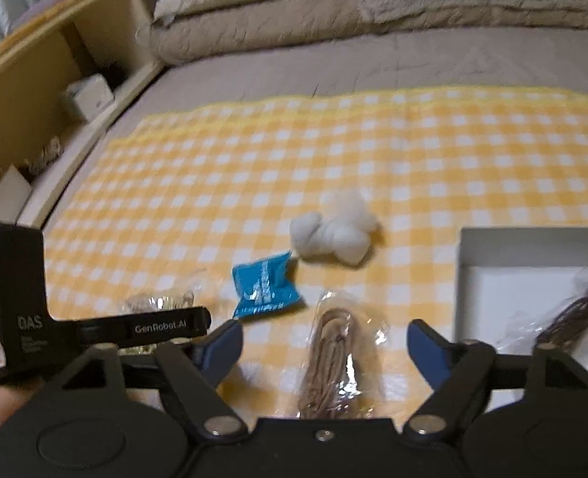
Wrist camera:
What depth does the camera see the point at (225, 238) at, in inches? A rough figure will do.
14 in
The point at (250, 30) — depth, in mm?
663 mm
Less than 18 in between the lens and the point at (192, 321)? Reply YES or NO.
YES
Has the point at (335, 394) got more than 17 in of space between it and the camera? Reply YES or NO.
NO
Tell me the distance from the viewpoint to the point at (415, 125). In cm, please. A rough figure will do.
39 cm
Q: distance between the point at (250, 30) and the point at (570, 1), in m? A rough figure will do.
0.71 m
